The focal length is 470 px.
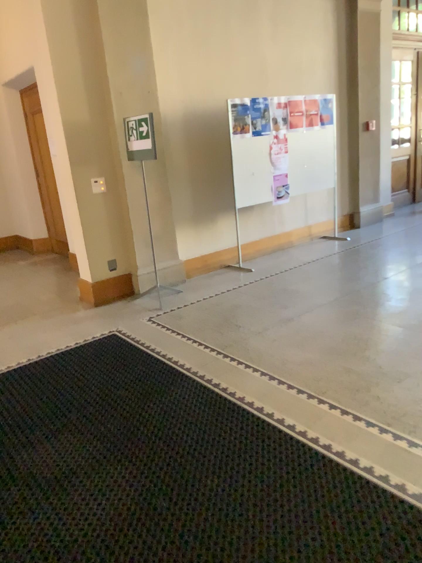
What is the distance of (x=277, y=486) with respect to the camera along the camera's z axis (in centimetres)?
212

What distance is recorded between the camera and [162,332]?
13.1 feet

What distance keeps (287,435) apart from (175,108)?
370 centimetres

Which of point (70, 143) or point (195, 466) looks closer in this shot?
point (195, 466)

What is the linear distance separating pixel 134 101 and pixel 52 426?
324 centimetres

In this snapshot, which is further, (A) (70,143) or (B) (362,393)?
(A) (70,143)

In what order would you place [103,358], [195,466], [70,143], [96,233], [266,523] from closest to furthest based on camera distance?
[266,523], [195,466], [103,358], [70,143], [96,233]

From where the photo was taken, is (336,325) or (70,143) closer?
(336,325)

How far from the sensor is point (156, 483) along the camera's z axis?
2215 millimetres

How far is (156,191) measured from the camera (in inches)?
196

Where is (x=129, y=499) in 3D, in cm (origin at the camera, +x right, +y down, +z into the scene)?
(-37, 102, 213)

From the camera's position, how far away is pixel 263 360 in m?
3.32

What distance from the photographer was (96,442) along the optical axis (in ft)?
8.44

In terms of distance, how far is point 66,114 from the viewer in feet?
14.4

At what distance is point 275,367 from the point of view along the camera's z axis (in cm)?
320

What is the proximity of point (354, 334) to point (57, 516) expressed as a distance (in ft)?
7.87

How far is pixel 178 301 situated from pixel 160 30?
2780mm

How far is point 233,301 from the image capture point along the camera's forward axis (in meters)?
4.54

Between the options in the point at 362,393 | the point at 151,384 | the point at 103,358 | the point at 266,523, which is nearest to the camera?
the point at 266,523

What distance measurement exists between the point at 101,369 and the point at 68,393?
14.2 inches

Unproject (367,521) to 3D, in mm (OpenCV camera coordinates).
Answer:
(632, 990, 1881)

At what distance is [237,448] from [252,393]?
0.53 meters

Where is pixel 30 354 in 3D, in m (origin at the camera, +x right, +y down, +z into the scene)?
(-1.46, 0.64, 3.79)
